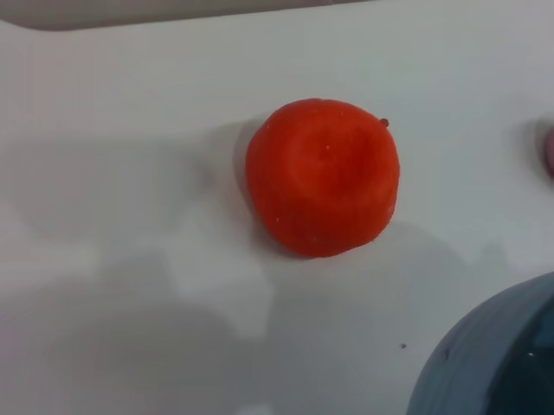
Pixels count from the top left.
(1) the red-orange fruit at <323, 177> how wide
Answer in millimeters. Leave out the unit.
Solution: 77
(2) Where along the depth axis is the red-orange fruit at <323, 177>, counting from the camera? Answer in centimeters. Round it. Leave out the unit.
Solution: 26
